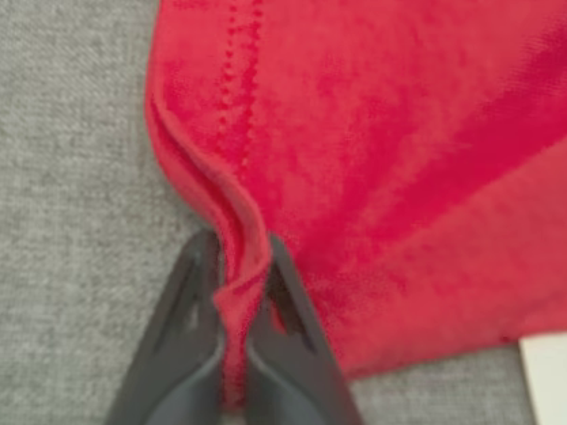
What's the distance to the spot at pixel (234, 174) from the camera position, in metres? 0.104 metres.
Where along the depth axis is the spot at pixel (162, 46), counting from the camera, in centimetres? 11.2 centimetres.
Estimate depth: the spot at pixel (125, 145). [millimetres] 101 millimetres.
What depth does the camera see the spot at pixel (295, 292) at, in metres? 0.089 metres.
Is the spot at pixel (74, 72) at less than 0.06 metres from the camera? No.
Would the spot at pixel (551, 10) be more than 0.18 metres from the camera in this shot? No.
